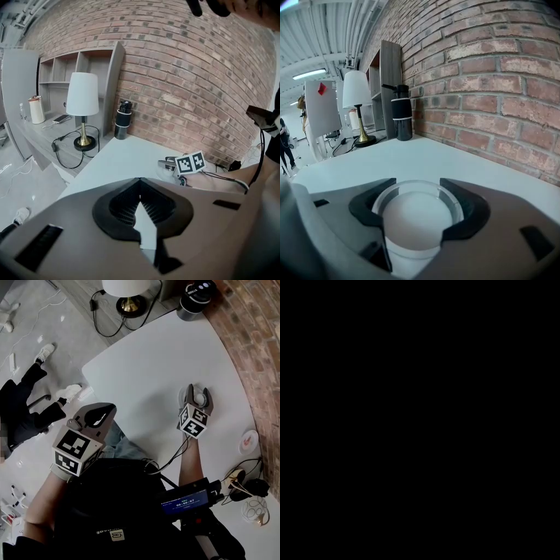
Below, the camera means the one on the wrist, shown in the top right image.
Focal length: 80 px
The actual distance between the surface at <410, 117> and the surface at <407, 75> is close to 270mm.
The z-distance from the camera to the surface at <489, 103> is 185mm.
The depth of the surface at <410, 117> exceeds that of the surface at <453, 167> by 148mm.
